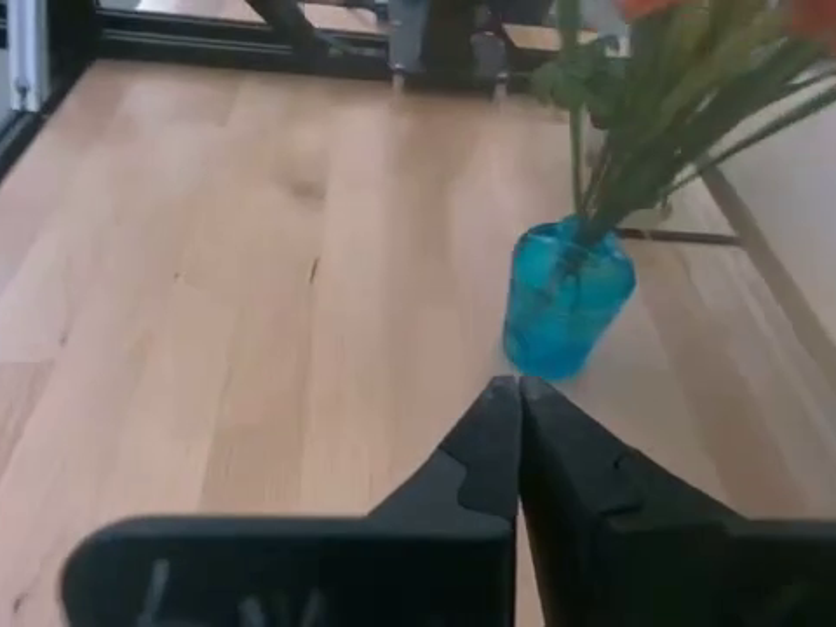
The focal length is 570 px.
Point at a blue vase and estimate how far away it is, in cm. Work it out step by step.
Position in the image: (572, 284)
Edge pixels: (513, 267), (605, 329)
Size in the image = sqrt((605 - 513)**2 + (329 - 267)**2) = 111 px
Physical size ~ 6.5 cm
Depth = focal length * physical size / size in the image = 570 * 6.5 / 111 = 33.4 cm
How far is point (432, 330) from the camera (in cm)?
36.6
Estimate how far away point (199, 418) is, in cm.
30.2
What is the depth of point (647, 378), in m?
0.364
